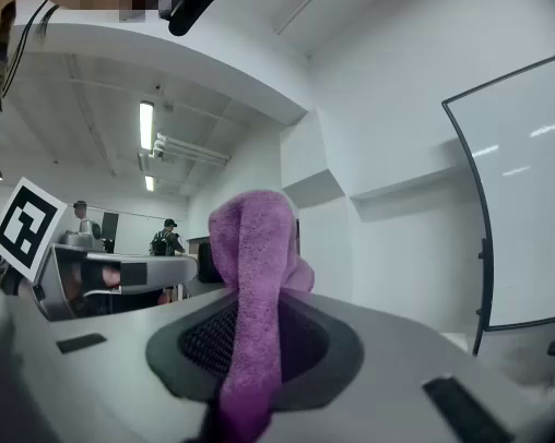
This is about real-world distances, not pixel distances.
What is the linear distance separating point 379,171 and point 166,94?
9.017ft

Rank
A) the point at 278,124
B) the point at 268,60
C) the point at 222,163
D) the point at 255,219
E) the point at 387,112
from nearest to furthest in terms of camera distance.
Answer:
the point at 255,219, the point at 387,112, the point at 268,60, the point at 278,124, the point at 222,163

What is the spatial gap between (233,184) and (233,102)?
1.244m

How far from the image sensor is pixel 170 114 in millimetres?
1961

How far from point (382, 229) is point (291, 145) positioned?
2.838ft

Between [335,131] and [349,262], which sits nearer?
[349,262]

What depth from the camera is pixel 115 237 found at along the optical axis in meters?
3.875

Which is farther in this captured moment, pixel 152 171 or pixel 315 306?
pixel 152 171

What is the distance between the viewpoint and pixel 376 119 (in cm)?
85.4

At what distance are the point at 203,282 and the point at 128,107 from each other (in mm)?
3250

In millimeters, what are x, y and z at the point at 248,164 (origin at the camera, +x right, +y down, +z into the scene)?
(-394, -797, 2176)

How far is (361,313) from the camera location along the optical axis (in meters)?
0.070

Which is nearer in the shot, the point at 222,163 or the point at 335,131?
the point at 335,131

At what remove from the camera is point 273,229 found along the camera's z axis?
102 mm

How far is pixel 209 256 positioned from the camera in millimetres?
1920

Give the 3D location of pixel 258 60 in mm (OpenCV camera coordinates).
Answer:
(-102, -1139, 857)

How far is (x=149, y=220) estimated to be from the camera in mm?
4473

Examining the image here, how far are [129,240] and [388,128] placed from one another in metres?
6.381

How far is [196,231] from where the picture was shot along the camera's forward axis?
406.8 centimetres

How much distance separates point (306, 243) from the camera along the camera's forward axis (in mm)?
1192

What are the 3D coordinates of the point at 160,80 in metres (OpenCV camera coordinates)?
(-1.610, -1.983, 1.478)

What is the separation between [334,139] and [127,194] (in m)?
6.102

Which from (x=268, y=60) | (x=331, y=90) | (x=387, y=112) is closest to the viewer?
(x=387, y=112)
